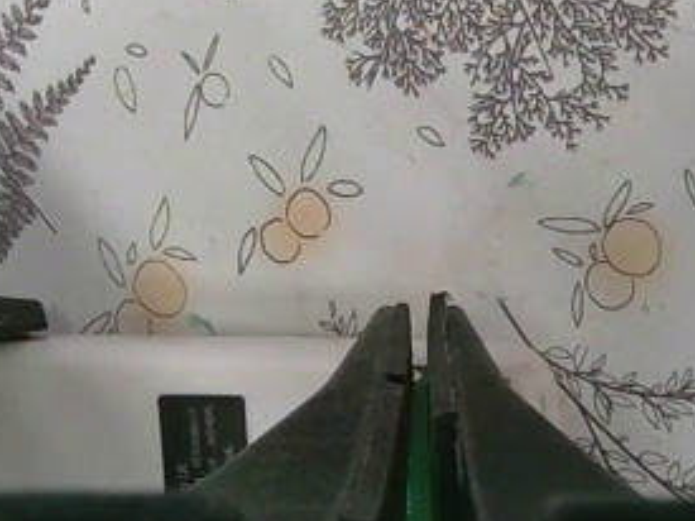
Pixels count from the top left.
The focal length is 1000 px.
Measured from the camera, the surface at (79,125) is 8.3 in away.
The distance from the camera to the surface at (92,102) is 8.2 in.
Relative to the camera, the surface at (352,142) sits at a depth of 7.3 in.
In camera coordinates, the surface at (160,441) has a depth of 7.2 in.
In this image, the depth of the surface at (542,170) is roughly 6.7 in.
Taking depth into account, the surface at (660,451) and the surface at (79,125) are 5.2 in apart.
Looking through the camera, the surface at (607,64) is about 6.5 in away.
